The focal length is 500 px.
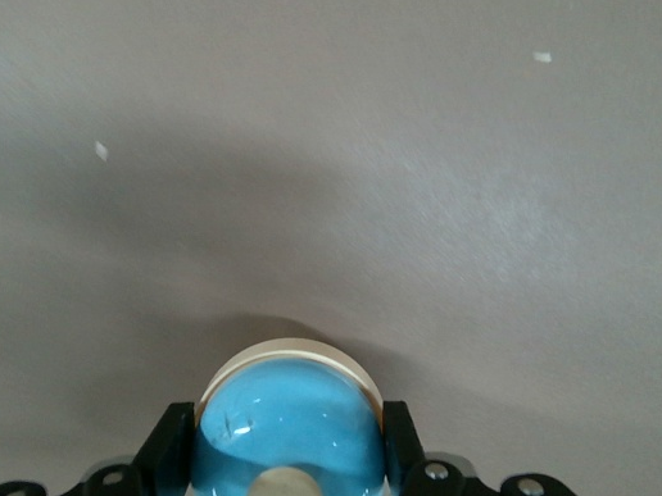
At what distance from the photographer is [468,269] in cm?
18.6

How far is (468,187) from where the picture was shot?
183 millimetres

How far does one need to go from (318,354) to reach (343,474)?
0.033 meters

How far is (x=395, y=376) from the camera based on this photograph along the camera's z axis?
0.190 meters

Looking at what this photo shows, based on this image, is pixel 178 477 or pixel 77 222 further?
pixel 77 222

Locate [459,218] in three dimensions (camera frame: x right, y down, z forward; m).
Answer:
(0.048, -0.011, 0.184)

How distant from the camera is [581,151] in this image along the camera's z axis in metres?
0.183

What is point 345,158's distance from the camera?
0.593 ft

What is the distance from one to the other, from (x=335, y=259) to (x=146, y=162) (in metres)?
0.078

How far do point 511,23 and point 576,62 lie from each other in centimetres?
2.8

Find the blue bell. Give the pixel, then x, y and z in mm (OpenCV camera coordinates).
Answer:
(288, 440), at (-11, 48, 125)

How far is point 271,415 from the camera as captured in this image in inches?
4.98

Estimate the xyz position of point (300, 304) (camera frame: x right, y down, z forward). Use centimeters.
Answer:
(-1.1, 2.1, 18.6)

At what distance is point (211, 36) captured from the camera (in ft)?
0.575

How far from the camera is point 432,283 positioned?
0.187m

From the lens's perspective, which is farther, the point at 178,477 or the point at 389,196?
the point at 389,196

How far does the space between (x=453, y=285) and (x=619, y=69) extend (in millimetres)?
98
